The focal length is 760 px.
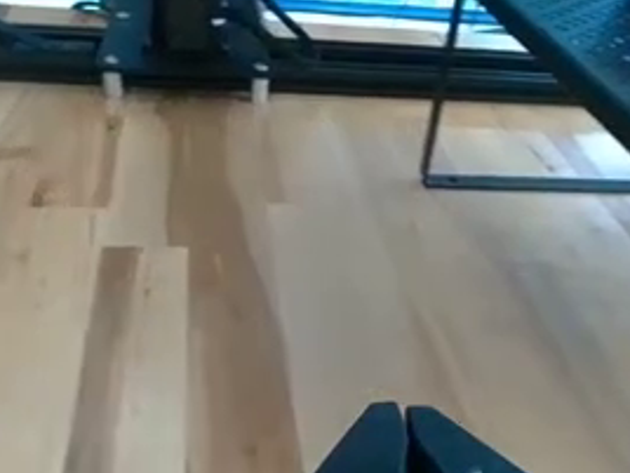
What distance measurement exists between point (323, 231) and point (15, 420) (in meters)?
0.201

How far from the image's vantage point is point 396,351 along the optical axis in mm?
353

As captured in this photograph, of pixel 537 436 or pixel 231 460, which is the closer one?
pixel 231 460

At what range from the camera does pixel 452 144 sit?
0.556 metres

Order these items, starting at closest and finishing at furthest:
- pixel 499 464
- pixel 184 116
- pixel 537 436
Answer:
1. pixel 499 464
2. pixel 537 436
3. pixel 184 116

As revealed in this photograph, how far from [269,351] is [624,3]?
248mm

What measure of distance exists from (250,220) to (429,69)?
0.270 metres

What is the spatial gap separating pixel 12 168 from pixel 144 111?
116 mm

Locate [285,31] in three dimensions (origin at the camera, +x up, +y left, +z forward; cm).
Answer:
(16.9, 2.4, 66.2)

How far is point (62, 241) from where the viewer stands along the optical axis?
40.5 centimetres

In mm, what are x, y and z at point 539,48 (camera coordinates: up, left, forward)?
(79, -96, 331)

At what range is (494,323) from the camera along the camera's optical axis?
378 mm

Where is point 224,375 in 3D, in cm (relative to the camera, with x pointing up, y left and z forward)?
(-6.0, 3.9, 32.9)

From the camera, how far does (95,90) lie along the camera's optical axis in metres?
0.578

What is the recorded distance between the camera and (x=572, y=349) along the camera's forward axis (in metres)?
0.366

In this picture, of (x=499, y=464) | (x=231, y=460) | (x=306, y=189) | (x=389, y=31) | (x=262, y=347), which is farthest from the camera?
(x=389, y=31)

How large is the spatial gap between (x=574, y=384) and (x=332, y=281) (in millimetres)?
130

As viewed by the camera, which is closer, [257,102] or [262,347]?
[262,347]

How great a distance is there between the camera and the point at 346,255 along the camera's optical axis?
0.420 m

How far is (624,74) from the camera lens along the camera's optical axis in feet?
0.956

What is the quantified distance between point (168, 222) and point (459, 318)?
169 mm

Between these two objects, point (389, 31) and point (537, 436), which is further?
point (389, 31)

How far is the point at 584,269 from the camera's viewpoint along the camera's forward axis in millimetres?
429
